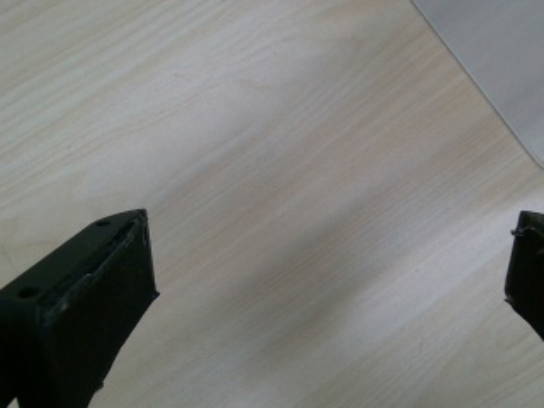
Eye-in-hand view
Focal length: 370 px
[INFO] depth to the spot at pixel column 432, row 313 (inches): 6.9
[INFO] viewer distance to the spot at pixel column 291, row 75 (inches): 7.5
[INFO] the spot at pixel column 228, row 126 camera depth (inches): 7.4
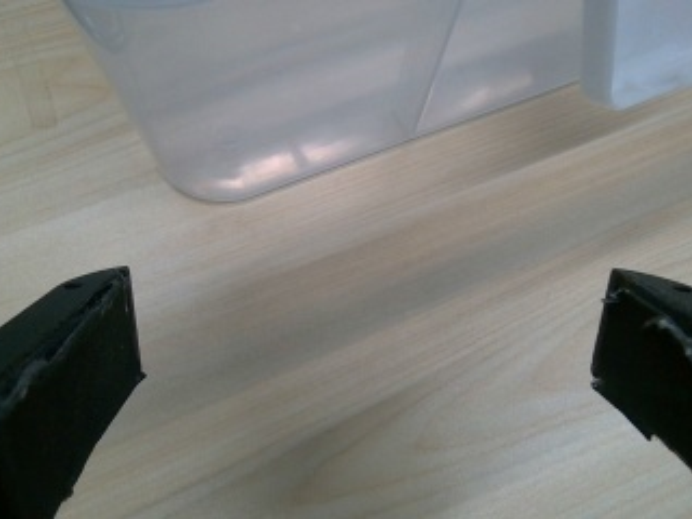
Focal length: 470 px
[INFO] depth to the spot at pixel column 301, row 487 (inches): 5.6
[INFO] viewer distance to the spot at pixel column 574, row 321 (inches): 6.5
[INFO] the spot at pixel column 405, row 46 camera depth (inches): 6.4
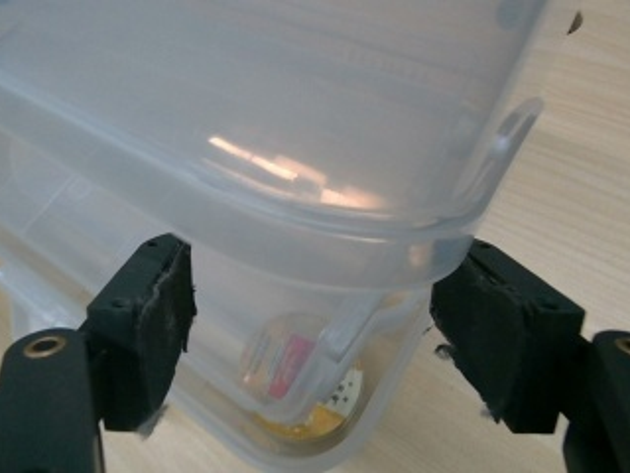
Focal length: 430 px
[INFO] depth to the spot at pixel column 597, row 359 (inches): 2.7
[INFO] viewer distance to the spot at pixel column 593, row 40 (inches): 14.8
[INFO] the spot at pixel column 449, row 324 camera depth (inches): 3.8
